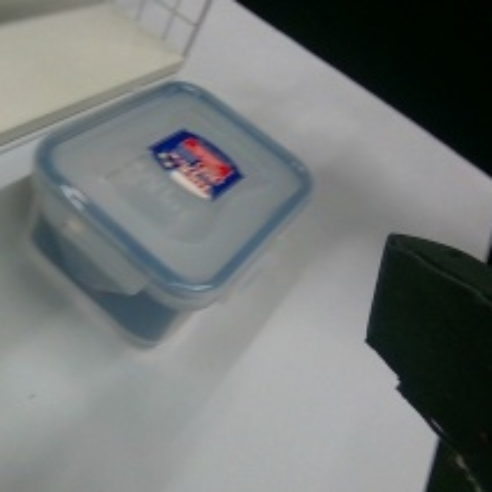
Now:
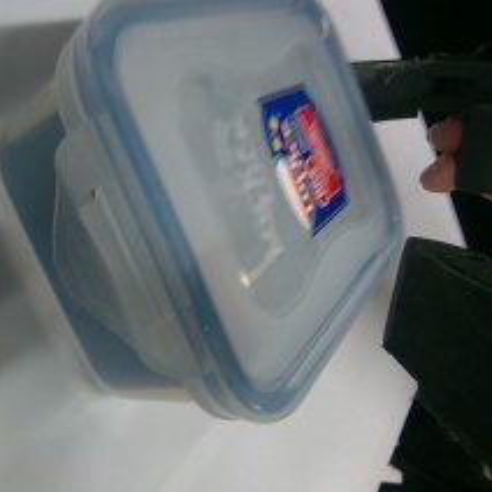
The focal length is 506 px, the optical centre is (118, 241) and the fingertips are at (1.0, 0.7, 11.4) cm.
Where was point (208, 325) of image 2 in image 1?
[145, 257]
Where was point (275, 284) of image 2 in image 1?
[188, 229]
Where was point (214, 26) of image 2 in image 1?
[110, 125]
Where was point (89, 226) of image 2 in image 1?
[69, 238]
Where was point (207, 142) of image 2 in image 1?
[119, 178]
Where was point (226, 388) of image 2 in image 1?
[169, 285]
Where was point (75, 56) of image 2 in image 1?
[33, 171]
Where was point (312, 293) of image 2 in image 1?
[224, 229]
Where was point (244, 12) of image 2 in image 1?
[130, 111]
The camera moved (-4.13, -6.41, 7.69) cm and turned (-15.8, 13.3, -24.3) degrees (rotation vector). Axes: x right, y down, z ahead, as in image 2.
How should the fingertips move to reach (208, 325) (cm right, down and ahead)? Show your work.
In image 1: (145, 257)
Lens distortion: small
Without the rotation = (145, 257) rotated by (15.8, -13.3, 24.3) degrees = (49, 103)
Disparity in y = 103 - 325 = -222 px
Pixels from centre = 103 - 241 = -138 px
Depth = (focal length * move down - pixels from centre * move ahead) / disparity = (506 * (-6.41) - (-138) * 7.69) / (-222) = (-3243.46 - (-1061.22)) / (-222) = -2182.24 / (-222) = 9.8 cm
Right of the camera = (x - centre x) * depth / focal length = (208 - 118) * 9.8 / 506 = 1.7 cm
Down from the camera = (y - centre y) * depth / focal length = (325 - 241) * 9.8 / 506 = 1.6 cm
From the fingertips = (right, down, depth) - fingertips = (1.7, 1.6, 9.8) - (1.0, 0.7, 11.4) = (0.7, 0.9, -1.6) cm
Between the fingers? yes
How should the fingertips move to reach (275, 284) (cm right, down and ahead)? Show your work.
In image 1: (188, 229)
Lens distortion: small
Without the rotation = (188, 229) rotated by (15.8, -13.3, 24.3) degrees = (102, 95)
Disparity in y = 95 - 284 = -189 px
Pixels from centre = 95 - 241 = -146 px
Depth = (focal length * move down - pixels from centre * move ahead) / disparity = (506 * (-6.41) - (-146) * 7.69) / (-189) = (-3243.46 - (-1122.74)) / (-189) = -2120.72 / (-189) = 11.2 cm
Right of the camera = (x - centre x) * depth / focal length = (275 - 118) * 11.2 / 506 = 3.5 cm
Down from the camera = (y - centre y) * depth / focal length = (284 - 241) * 11.2 / 506 = 1.0 cm
From the fingertips = (right, down, depth) - fingertips = (3.5, 1.0, 11.2) - (1.0, 0.7, 11.4) = (2.5, 0.3, -0.2) cm
Between the fingers? maybe
